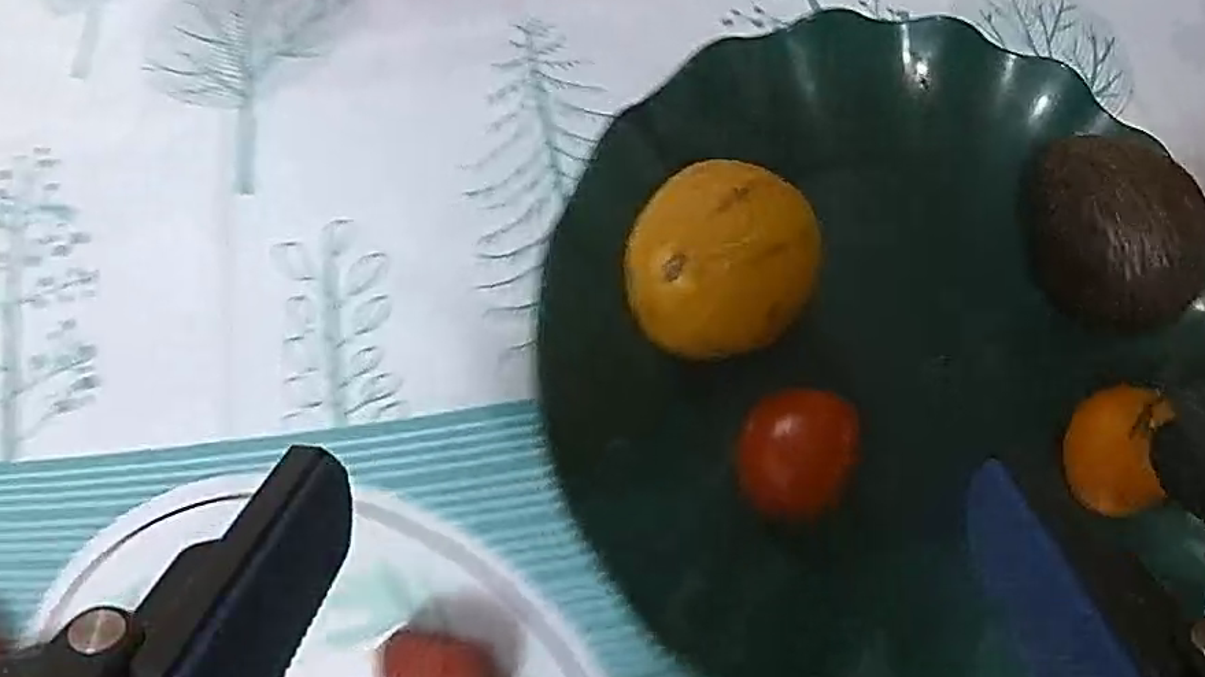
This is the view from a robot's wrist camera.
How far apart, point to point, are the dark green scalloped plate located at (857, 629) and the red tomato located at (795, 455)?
54 millimetres
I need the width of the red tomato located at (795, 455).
32 millimetres
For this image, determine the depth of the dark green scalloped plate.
205 millimetres
